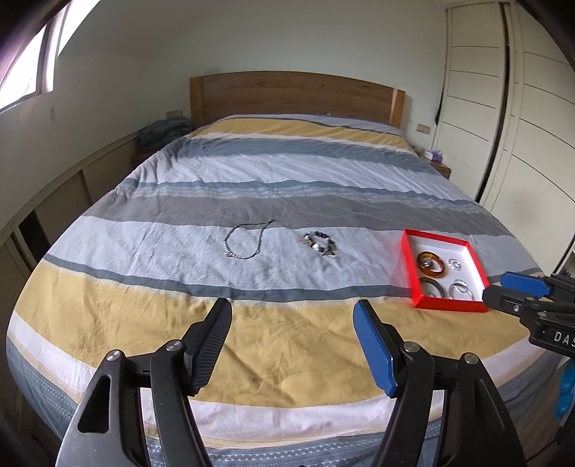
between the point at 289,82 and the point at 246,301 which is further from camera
The point at 289,82.
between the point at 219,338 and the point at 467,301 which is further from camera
The point at 467,301.
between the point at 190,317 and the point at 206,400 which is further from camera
The point at 190,317.
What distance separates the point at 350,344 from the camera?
Approx. 28.9 centimeters.
